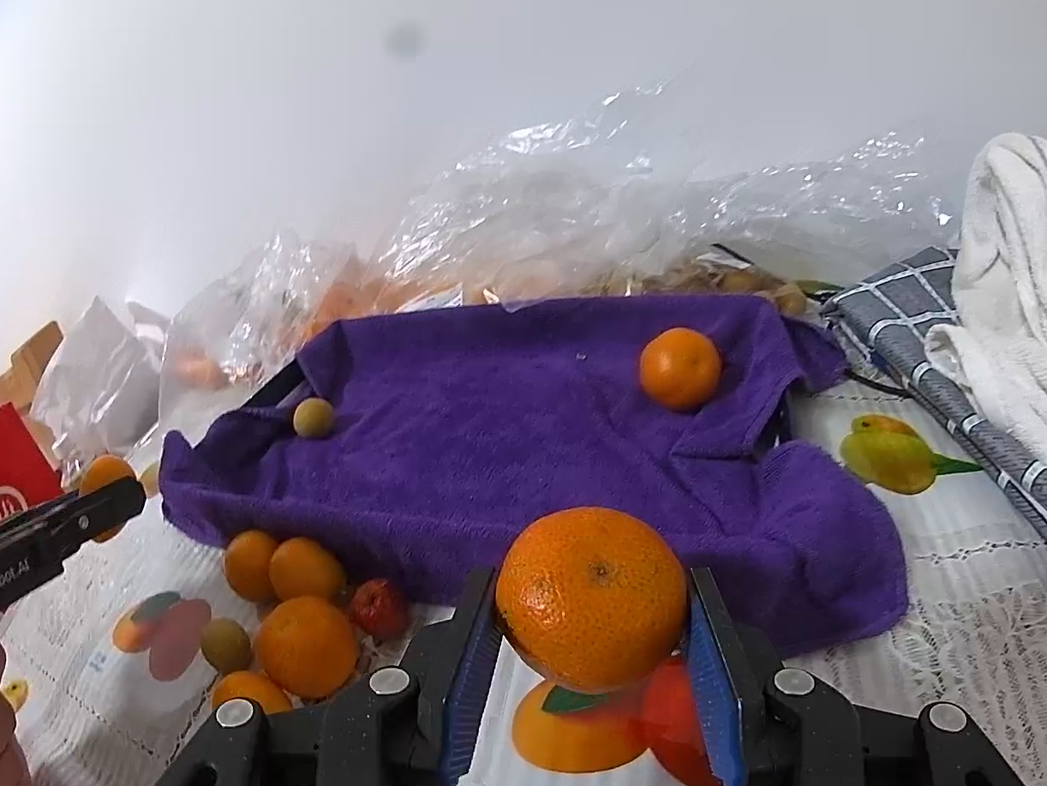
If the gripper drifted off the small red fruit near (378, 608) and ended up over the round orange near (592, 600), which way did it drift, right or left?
right
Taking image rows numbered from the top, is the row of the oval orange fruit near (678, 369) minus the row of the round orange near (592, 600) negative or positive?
negative
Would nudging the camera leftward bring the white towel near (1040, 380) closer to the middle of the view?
no
